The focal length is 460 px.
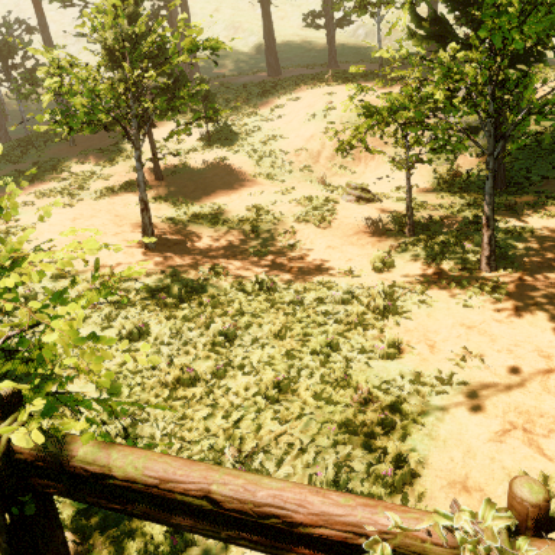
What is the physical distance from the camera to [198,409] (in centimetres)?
847

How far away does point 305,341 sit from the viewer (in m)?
10.1

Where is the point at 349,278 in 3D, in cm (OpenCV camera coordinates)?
(203, -6, 1300)

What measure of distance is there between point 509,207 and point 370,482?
44.8 feet

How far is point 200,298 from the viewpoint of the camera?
1221 centimetres

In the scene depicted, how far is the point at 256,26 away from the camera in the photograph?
155ft

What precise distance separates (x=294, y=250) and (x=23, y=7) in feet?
199

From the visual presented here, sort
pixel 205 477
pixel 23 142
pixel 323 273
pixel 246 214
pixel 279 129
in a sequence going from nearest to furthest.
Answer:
pixel 205 477, pixel 323 273, pixel 246 214, pixel 279 129, pixel 23 142

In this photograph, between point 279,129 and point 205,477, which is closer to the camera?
point 205,477

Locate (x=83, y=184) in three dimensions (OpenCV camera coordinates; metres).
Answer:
(-9.17, -4.57, 22.12)

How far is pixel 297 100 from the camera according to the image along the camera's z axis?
26578 millimetres

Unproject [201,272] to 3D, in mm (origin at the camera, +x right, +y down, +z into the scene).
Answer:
(-2185, -255, 13808)

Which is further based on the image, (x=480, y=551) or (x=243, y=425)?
(x=243, y=425)

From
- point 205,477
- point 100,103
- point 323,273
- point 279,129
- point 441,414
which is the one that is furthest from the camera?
point 279,129

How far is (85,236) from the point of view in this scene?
52.0 feet

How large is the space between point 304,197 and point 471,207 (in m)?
6.50

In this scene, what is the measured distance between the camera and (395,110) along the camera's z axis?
10.4 meters

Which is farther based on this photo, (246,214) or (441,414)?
(246,214)

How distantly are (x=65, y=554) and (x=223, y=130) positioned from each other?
24496mm

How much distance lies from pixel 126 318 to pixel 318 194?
9844mm

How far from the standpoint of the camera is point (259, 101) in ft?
92.7

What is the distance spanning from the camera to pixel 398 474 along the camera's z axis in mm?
6553

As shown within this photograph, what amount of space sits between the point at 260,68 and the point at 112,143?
16251 mm
